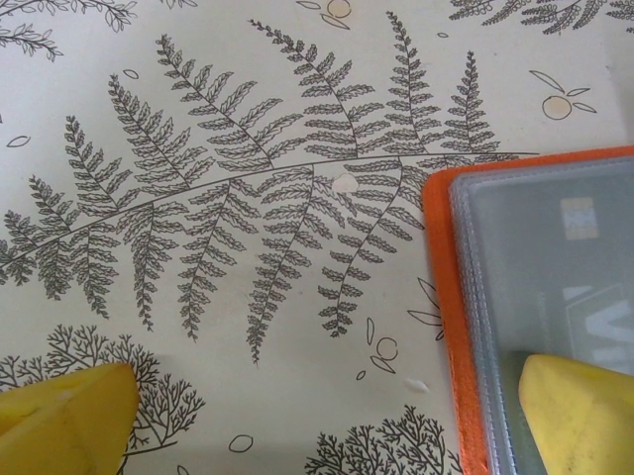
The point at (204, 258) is 0.0 centimetres above the work surface.
